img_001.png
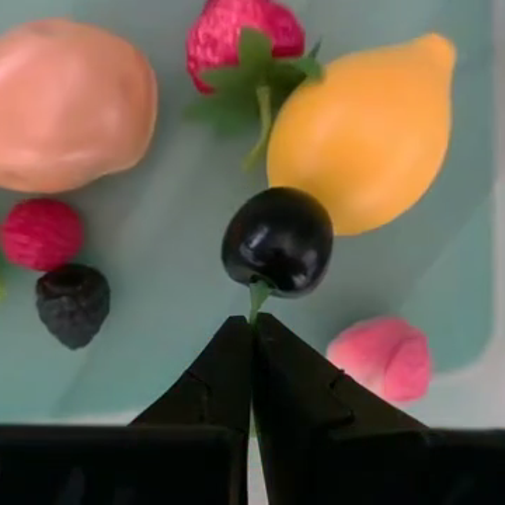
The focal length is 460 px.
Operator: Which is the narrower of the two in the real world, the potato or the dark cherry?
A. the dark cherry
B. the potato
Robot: A
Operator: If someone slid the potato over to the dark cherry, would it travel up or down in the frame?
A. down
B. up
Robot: A
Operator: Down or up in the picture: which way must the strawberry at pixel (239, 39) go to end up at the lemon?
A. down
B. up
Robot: A
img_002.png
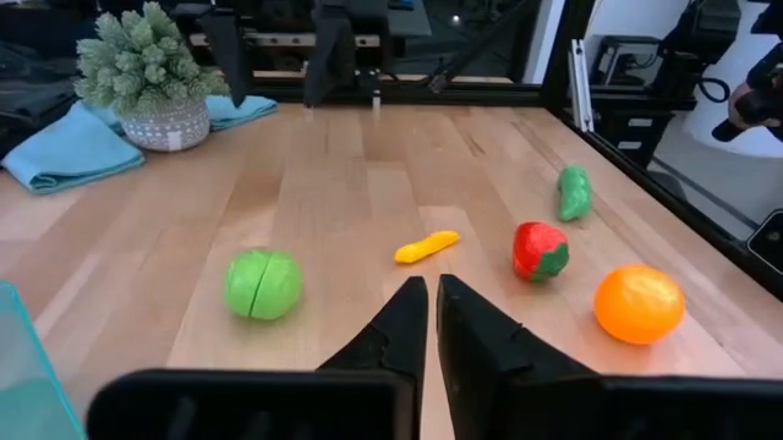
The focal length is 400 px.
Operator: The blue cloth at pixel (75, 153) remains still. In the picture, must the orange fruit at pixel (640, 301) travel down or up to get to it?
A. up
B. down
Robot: A
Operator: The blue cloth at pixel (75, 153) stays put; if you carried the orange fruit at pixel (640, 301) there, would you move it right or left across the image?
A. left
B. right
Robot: A
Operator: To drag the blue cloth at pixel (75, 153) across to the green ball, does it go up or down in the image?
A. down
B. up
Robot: A
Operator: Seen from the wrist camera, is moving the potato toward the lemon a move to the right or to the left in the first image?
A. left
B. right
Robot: B
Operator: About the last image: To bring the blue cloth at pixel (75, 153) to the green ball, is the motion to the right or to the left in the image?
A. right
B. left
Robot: A
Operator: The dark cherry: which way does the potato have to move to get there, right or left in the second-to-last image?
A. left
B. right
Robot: B
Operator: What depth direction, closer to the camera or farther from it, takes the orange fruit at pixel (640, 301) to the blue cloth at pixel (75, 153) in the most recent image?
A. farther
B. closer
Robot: A
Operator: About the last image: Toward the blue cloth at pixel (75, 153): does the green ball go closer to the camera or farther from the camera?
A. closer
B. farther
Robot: B
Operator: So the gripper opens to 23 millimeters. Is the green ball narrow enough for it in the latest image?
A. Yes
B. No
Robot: B
